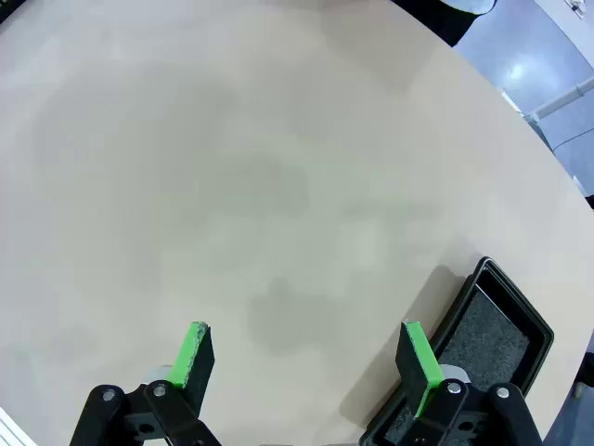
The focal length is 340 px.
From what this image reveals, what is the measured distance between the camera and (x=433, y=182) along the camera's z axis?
28.1 cm

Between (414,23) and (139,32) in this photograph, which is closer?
(139,32)

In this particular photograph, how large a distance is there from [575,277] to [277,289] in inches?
14.10

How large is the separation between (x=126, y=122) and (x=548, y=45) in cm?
252.9

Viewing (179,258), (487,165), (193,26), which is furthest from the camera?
(487,165)

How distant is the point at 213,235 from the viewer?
244 mm

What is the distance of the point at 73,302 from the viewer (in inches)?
8.59

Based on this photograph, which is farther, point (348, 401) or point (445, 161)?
point (445, 161)

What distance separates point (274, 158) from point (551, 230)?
31.5cm

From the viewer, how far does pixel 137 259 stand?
0.232 meters

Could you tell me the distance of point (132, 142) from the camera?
0.243 meters

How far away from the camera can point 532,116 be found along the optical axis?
1.216m

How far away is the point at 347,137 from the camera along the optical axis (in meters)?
0.273

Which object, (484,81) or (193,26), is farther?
(484,81)

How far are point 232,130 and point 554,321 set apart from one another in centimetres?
39.0

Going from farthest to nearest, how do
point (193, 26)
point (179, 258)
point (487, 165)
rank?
point (487, 165), point (193, 26), point (179, 258)

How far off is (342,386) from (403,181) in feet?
0.582

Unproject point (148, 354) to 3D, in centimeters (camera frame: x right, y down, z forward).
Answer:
(-11.4, 9.4, 22.3)

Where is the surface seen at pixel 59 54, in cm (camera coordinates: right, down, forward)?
(-24.1, -17.8, 24.1)

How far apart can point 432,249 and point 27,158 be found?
0.371 m

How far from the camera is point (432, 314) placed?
0.263 meters

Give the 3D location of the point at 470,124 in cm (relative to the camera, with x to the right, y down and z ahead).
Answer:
(17.7, -10.8, 29.9)

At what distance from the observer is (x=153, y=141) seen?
0.809ft
